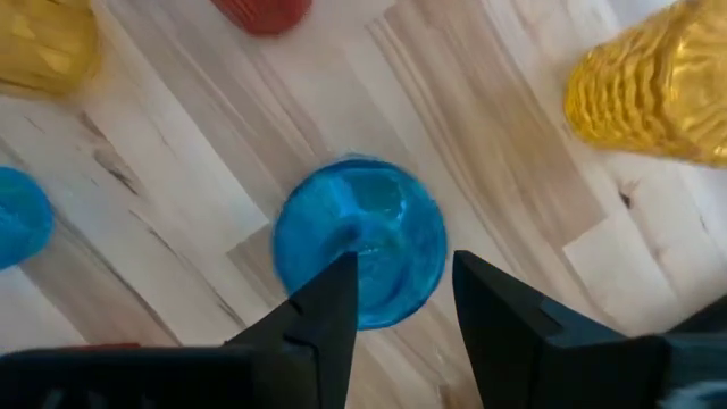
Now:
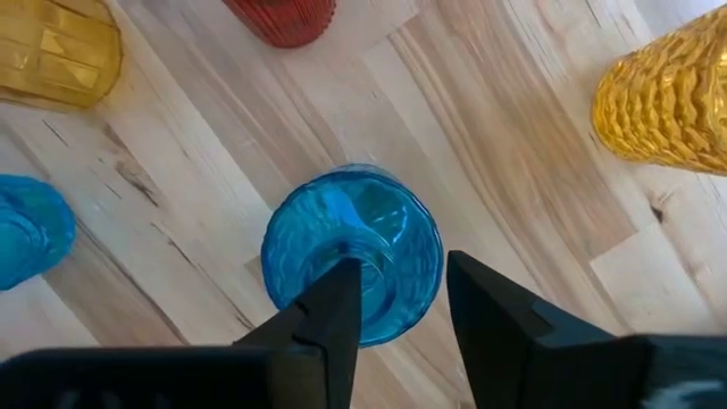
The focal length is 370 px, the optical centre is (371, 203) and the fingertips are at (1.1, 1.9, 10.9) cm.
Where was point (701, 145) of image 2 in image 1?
[660, 132]
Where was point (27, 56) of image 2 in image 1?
out of view
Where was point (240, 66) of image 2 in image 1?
[217, 54]
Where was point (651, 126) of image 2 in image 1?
[616, 114]
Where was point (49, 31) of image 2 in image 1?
[20, 16]
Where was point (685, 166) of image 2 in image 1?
[647, 152]
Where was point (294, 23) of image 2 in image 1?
[271, 9]
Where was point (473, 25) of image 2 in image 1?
[449, 16]
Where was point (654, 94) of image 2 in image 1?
[618, 84]
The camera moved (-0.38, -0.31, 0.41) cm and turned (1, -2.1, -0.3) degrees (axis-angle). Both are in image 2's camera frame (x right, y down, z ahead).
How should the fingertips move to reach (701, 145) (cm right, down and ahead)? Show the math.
Same point in image 1: (660, 132)
Lens distortion: small
With the camera's turn undone = (660, 132) rotated by (-1, 2.1, 0.3) degrees = (682, 138)
Shift in x = 682 - 701 = -19 px
Pixels from centre = 682 - 371 = 311 px
Depth = (focal length · move right - pixels from centre · move ahead) / shift = (370 · (-0.38) - 311 · 0.41) / (-19) = (-140.6 - 127.51) / (-19) = -268.11 / (-19) = 14.1 cm
Right of the camera ≈ 12.7 cm
Down from the camera ≈ -2.3 cm
From the fingertips = (right, down, depth) - fingertips = (12.7, -2.3, 14.1) - (1.1, 1.9, 10.9) = (11.6, -4.2, 3.2) cm
Between the fingers? no
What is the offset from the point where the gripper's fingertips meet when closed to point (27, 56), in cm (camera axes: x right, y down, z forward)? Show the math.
Same point in image 1: out of view, so can't triangulate
Depth by eye ≈ 14.5 cm
Right of the camera = (x - centre x) · depth / focal length = (27 - 371) · 14.5 / 370 = -13.5 cm
Down from the camera = (y - centre y) · depth / focal length = (56 - 203) · 14.5 / 370 = -5.8 cm
From the fingertips = (right, down, depth) - fingertips = (-13.5, -5.8, 14.5) - (1.1, 1.9, 10.9) = (-14.6, -7.7, 3.6) cm
Between the fingers? no
